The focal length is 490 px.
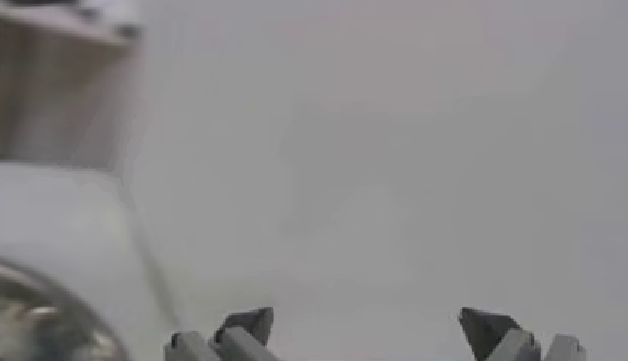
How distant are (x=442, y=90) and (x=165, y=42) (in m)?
0.54

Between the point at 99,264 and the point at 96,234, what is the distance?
61mm

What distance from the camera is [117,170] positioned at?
34.67 inches

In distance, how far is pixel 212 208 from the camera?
62.4 cm

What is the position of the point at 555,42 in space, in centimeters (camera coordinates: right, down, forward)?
(15.3, -8.7, 30.5)

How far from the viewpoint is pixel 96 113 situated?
0.97 meters

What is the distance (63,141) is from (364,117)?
90.2cm

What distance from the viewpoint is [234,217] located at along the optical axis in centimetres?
58.1

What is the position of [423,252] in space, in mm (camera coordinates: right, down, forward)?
(83, 54, 365)

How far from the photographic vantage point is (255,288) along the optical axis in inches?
21.04

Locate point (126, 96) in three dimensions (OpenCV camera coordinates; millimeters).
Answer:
(-318, -142, 866)

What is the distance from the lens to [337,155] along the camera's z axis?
45.2 cm

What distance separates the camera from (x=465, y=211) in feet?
1.12

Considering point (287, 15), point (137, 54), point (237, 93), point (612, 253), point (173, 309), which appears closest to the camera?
point (612, 253)

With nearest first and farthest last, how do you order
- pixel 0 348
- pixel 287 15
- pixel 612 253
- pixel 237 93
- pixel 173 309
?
pixel 612 253, pixel 0 348, pixel 287 15, pixel 237 93, pixel 173 309

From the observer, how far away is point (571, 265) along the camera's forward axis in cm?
28.0

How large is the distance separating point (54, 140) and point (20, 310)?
88.5cm

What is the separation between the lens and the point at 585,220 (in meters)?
0.28

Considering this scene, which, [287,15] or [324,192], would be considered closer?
[324,192]

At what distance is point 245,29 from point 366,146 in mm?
268

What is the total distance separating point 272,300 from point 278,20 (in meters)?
0.30

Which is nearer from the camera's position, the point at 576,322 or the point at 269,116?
the point at 576,322

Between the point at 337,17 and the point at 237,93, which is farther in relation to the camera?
the point at 237,93
